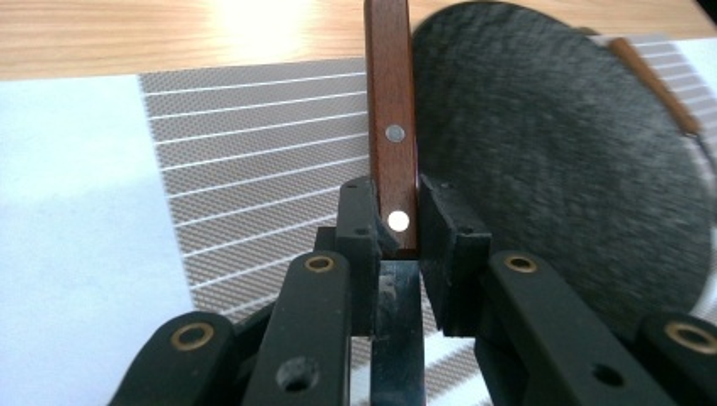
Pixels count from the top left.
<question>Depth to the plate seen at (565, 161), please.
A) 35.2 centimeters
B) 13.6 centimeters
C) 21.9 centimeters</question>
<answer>C)</answer>
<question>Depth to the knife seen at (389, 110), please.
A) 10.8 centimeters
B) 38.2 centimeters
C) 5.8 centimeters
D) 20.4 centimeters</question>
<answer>A)</answer>
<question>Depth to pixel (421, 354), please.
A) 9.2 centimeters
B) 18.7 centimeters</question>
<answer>A)</answer>
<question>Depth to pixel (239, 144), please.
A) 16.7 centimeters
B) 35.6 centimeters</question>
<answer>A)</answer>
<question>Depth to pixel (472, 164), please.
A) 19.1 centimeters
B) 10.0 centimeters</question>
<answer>A)</answer>
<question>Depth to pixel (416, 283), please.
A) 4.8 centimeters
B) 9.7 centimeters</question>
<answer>B)</answer>
